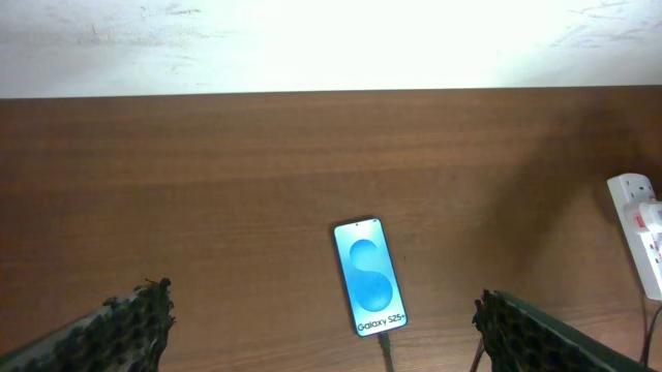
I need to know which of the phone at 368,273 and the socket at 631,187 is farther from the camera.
the socket
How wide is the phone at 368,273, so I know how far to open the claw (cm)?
roughly 7.5cm
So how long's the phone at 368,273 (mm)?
roughly 159mm
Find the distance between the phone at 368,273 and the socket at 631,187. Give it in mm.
roughly 488mm
